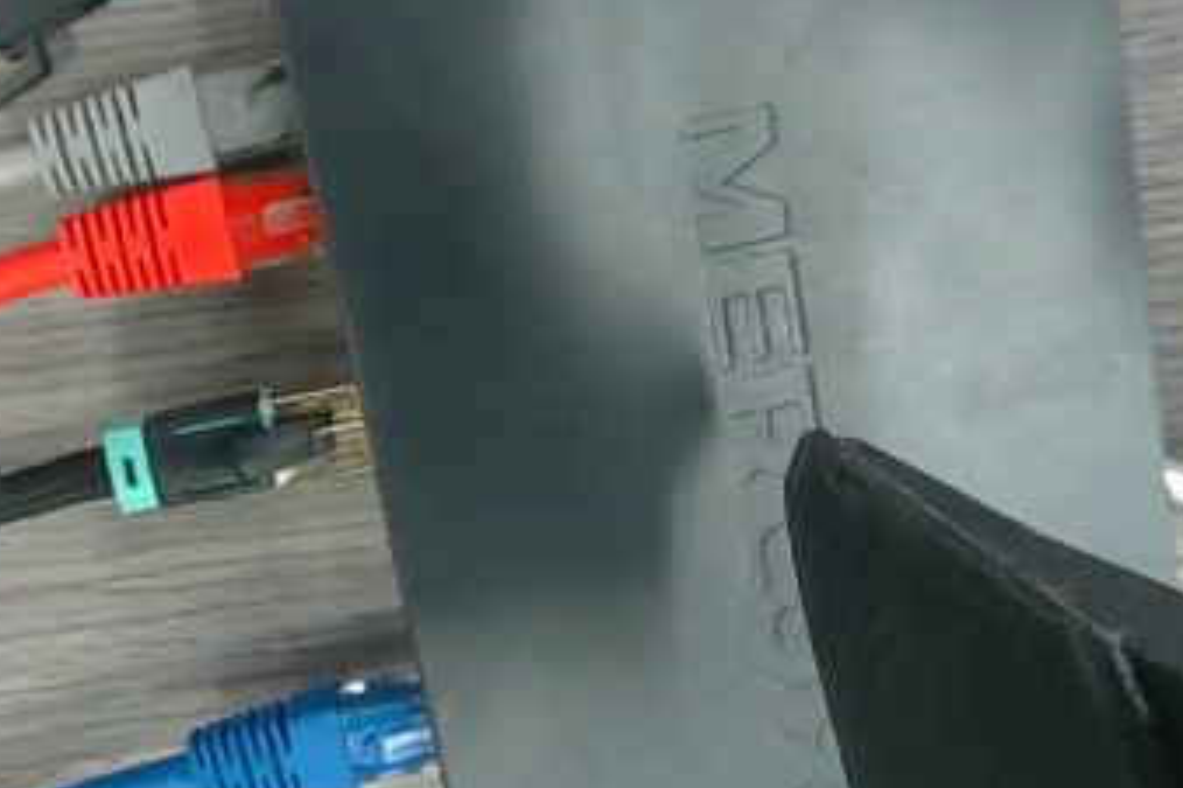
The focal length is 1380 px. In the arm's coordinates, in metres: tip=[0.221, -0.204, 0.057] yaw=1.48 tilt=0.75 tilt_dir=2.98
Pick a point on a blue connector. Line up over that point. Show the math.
Blue connector: at (316, 744)
Spot straight below the gripper: (384, 437)
Error right in the picture ~ -0.009 m
Error up in the picture ~ -0.044 m
Picture right, in the arm's axes = (cos(yaw), sin(yaw)) = (cos(1.48), sin(1.48)) = (0.091, 0.996)
Picture up, in the arm's axes = (-sin(yaw), cos(yaw)) = (-0.996, 0.091)
Move = error right * picture right + error up * picture up = -0.009 * (0.091, 0.996) + (-0.044) * (-0.996, 0.091) = (0.043, -0.013) m
Target = tip + move = (0.221, -0.204) + (0.043, -0.013) = (0.264, -0.217) m
Distance to move = sqrt(0.043**2 + (-0.013)**2) = 0.045 m
Lined up before moving (within 0.02 m)? 0.045 >= 0.02, so no
